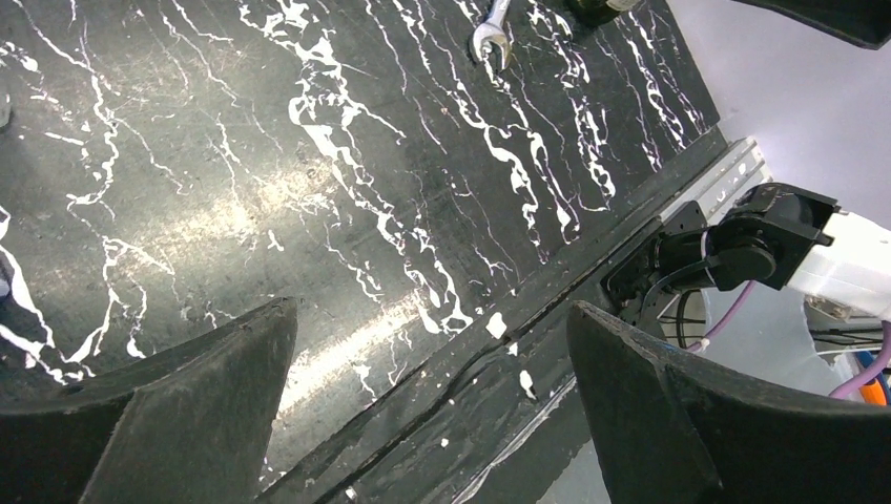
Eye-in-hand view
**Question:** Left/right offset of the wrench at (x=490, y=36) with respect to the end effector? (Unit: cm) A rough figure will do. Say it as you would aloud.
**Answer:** Right five centimetres.

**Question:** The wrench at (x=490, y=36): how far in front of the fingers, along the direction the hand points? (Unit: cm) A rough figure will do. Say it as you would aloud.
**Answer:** Thirty-four centimetres.

